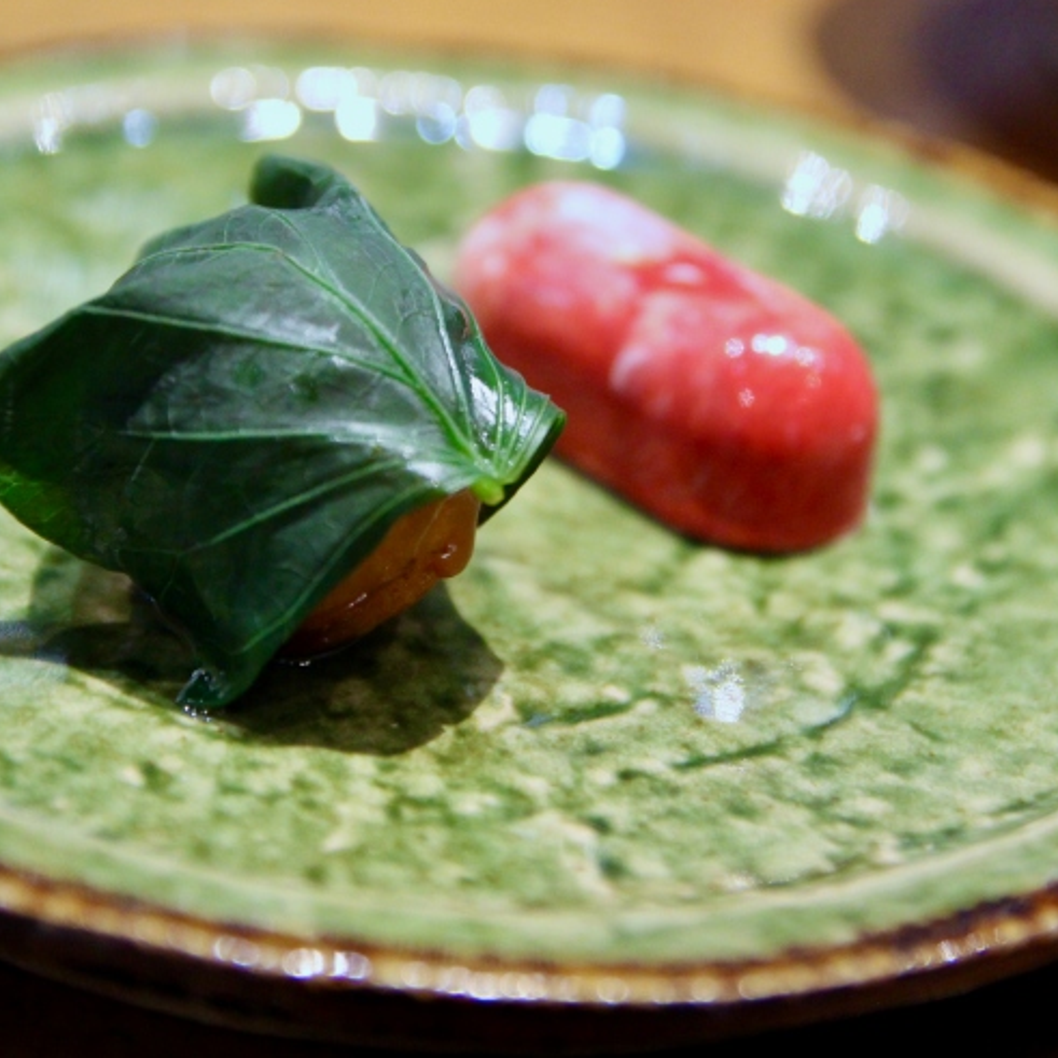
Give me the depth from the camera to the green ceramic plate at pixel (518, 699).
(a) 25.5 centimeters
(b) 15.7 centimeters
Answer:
(a) 25.5 centimeters
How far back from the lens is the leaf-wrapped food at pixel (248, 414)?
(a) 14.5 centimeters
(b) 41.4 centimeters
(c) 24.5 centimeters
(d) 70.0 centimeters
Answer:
(c) 24.5 centimeters
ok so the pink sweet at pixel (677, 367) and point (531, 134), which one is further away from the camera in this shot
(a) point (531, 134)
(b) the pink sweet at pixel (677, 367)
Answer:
(a) point (531, 134)
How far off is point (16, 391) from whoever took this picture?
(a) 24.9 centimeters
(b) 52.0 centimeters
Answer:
(a) 24.9 centimeters
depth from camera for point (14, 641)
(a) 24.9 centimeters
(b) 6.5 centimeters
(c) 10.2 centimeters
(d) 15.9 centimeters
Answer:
(a) 24.9 centimeters
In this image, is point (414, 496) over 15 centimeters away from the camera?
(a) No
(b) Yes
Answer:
(b) Yes
